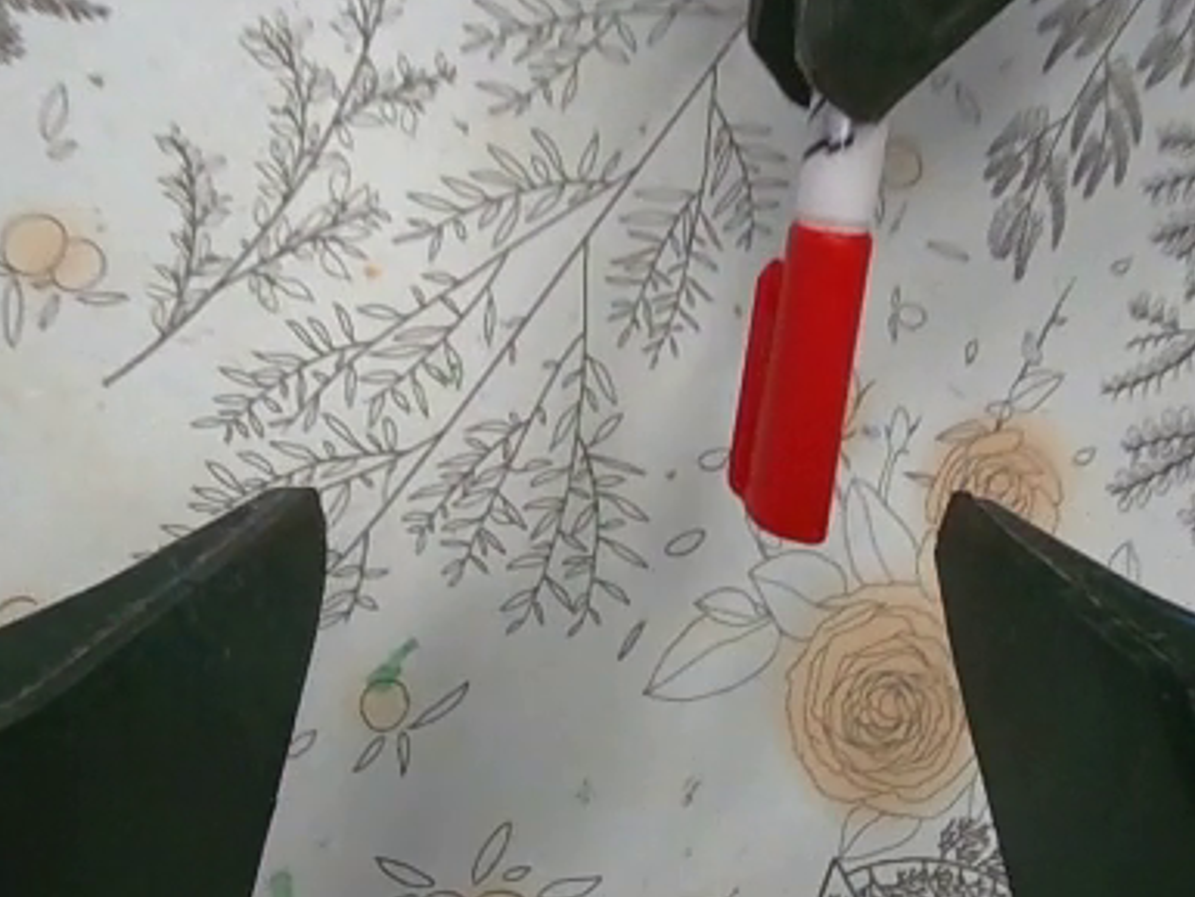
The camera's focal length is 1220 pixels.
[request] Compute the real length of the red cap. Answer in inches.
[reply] 1.6
